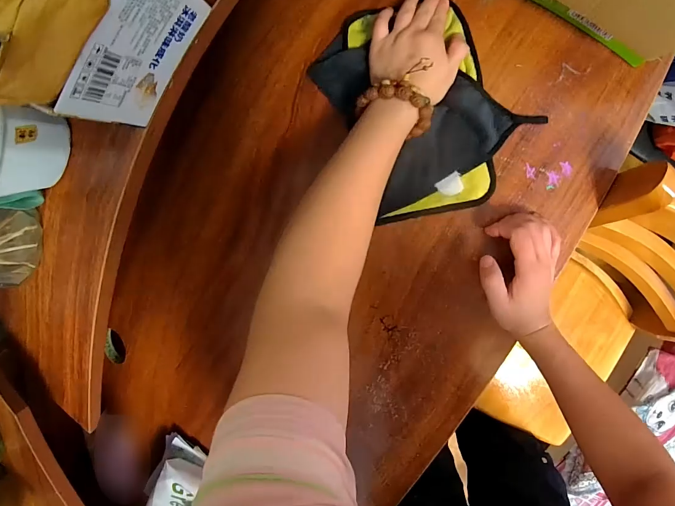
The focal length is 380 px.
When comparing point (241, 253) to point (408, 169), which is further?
point (241, 253)

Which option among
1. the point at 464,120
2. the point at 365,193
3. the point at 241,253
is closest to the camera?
the point at 365,193

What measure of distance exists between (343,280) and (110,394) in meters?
0.582

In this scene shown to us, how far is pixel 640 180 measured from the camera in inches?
11.99

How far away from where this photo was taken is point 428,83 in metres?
0.354

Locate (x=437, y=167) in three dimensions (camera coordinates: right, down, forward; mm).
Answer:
(106, -96, 399)

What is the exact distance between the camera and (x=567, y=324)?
0.686 m

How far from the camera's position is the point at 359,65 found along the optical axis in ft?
1.302

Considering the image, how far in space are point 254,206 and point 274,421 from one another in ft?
1.010

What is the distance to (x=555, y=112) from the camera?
368 mm

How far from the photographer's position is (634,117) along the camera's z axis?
34.2 cm

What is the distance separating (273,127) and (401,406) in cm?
38.7

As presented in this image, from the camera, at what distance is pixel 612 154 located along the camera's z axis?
1.178ft

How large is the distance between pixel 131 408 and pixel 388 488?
0.470m

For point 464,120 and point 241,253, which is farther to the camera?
point 241,253

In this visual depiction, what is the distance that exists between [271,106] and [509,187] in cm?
30.2

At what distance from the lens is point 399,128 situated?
349mm

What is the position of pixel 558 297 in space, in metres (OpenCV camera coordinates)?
(0.451, 0.086, 0.682)

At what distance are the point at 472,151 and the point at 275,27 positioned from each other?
0.300 m

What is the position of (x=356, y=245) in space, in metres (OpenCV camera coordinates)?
(0.016, -0.006, 0.321)

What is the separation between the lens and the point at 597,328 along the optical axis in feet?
2.232

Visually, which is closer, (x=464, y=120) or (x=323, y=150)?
(x=464, y=120)

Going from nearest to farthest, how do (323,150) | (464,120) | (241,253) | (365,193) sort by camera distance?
(365,193) < (464,120) < (323,150) < (241,253)
